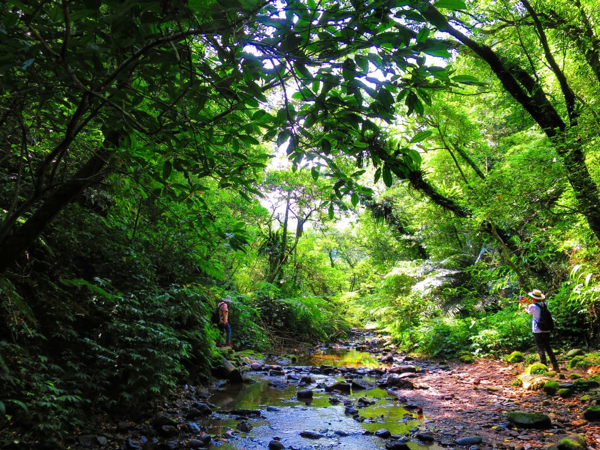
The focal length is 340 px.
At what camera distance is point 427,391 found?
7.17 m

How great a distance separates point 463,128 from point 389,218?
7823 mm

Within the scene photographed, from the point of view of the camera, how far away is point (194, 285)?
23.6ft

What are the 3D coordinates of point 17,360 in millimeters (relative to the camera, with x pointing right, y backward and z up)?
(-2798, -3367, -1345)

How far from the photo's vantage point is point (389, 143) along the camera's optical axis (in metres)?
1.64

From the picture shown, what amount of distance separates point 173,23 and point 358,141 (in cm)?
98

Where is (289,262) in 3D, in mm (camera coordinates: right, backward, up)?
(-494, -16344, -1819)

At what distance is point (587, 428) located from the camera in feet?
14.3

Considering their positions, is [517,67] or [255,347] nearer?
[517,67]

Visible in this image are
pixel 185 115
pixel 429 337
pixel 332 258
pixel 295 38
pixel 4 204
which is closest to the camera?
pixel 295 38

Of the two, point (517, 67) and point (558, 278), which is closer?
point (517, 67)

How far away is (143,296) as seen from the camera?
17.2ft

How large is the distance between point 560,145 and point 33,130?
248 inches

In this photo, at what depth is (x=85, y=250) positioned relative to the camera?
4934 mm

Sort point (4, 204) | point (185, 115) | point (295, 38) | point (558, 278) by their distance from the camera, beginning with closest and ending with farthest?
point (295, 38)
point (185, 115)
point (4, 204)
point (558, 278)

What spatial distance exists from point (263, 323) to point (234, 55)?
12442 millimetres

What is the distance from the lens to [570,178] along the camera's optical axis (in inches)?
194

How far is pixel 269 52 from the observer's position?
1349 millimetres

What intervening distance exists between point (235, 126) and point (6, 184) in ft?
11.1

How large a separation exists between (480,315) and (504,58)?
774 cm

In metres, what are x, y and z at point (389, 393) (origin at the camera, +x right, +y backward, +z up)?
(1.90, -7.22, -3.58)

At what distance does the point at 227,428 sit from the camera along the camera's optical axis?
4855mm

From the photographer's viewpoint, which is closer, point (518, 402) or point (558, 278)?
point (518, 402)
